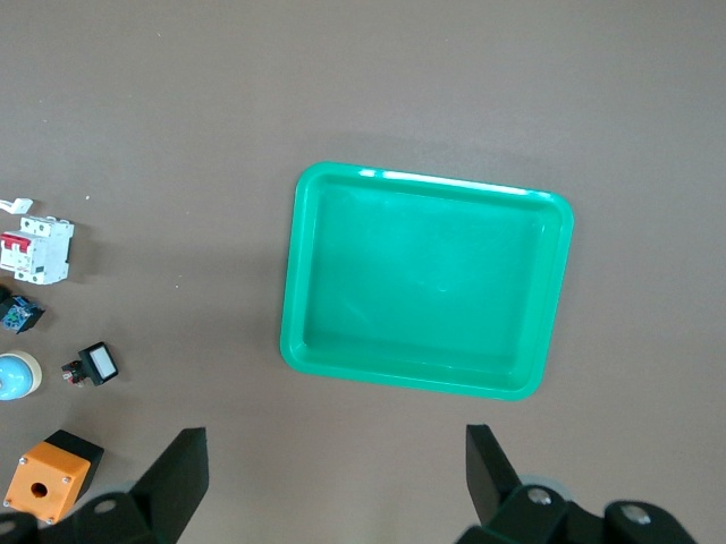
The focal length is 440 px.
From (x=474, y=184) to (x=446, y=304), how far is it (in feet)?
0.51

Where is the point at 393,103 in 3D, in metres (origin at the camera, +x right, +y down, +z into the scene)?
(0.033, -0.205, 0.527)

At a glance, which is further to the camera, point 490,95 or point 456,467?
point 456,467

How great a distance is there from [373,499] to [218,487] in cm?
21.9

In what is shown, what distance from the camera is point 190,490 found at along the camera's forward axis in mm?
134

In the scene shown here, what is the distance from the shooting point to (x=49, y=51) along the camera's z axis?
0.53m

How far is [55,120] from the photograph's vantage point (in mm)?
542

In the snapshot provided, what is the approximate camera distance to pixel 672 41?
50.6cm

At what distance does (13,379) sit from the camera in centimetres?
55.8

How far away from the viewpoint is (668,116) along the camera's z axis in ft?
1.70

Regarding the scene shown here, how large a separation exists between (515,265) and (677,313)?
21.8 cm

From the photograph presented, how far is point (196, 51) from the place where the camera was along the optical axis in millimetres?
525

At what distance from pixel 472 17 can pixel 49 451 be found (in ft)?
2.49

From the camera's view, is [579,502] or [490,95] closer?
[490,95]

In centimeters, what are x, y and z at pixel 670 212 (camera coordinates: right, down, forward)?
(37.6, -7.6, 53.6)

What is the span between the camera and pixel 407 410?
585 mm

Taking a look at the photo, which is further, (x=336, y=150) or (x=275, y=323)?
(x=275, y=323)
